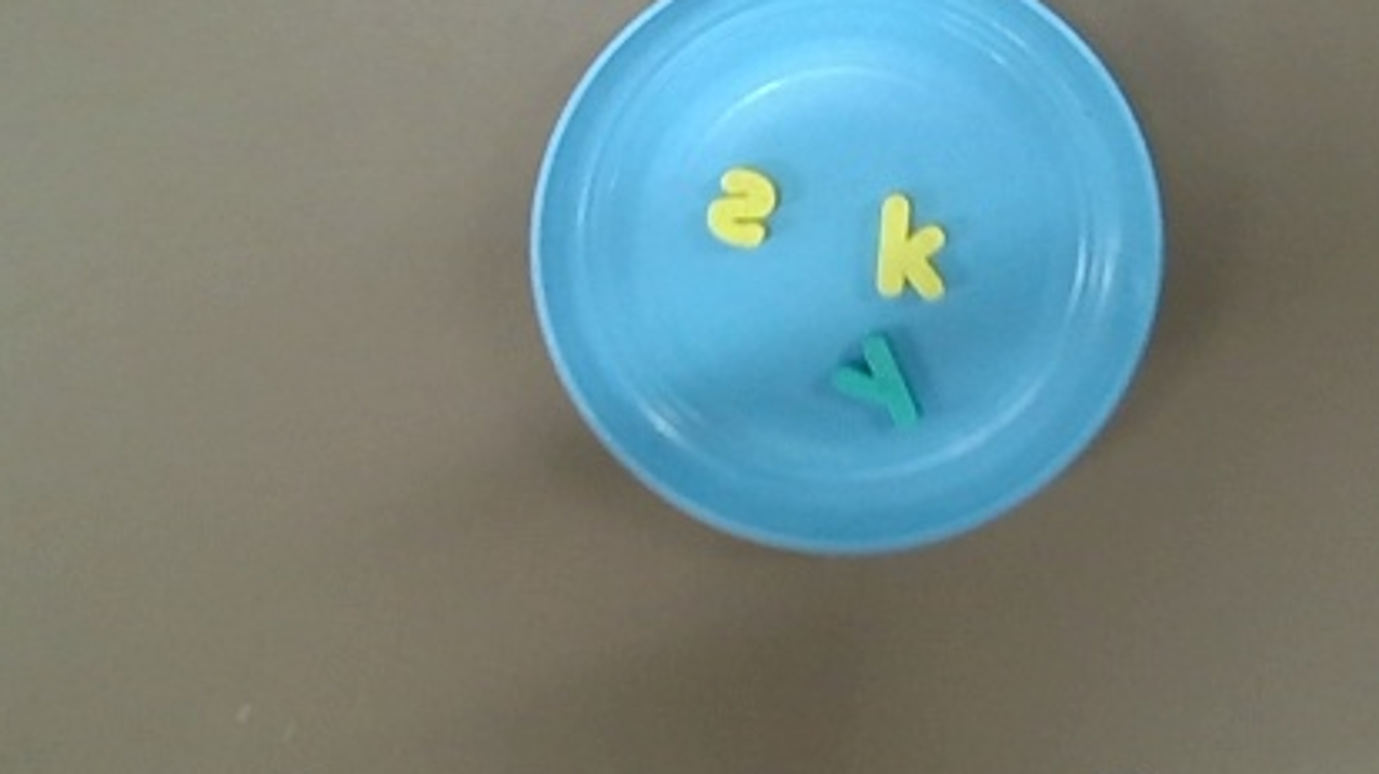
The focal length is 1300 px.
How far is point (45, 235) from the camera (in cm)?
43.5
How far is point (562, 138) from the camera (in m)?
0.396
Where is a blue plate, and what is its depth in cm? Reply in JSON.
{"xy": [839, 115], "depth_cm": 41.1}
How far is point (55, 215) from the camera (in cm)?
43.3
